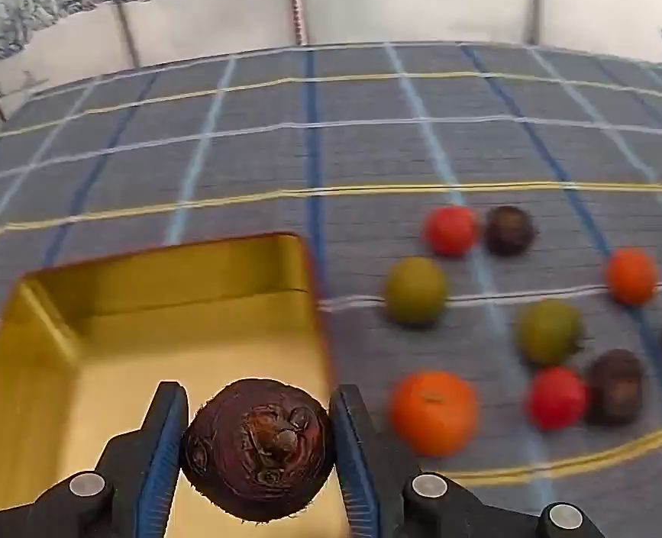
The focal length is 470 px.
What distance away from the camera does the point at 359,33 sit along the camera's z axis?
2.856ft

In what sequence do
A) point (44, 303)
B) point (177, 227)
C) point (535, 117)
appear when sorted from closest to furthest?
1. point (44, 303)
2. point (177, 227)
3. point (535, 117)

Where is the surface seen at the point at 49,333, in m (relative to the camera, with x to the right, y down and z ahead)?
(-0.176, 0.041, 0.256)

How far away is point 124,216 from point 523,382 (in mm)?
310

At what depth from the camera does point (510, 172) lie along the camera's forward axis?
36.5 centimetres

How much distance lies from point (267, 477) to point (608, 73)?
67.2 cm

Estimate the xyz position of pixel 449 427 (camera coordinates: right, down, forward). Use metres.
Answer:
(0.053, 0.068, 0.192)

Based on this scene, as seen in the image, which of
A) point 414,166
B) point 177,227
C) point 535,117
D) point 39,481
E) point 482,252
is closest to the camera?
point 39,481

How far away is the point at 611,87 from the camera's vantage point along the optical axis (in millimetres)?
494

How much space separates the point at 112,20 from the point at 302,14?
1.711 feet

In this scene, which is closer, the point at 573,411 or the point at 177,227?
the point at 573,411

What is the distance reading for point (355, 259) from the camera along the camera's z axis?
0.30 meters

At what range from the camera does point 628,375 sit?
0.20 meters

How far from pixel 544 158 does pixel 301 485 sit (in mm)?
372

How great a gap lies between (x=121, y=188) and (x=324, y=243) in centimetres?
19.5

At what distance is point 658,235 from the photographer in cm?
30.8

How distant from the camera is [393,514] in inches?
2.91

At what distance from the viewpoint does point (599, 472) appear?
0.19 meters

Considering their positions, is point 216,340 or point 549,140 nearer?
point 216,340

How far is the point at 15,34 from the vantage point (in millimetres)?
948

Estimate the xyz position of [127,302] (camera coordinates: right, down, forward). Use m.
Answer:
(-0.124, 0.021, 0.268)

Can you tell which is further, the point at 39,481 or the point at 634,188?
the point at 634,188
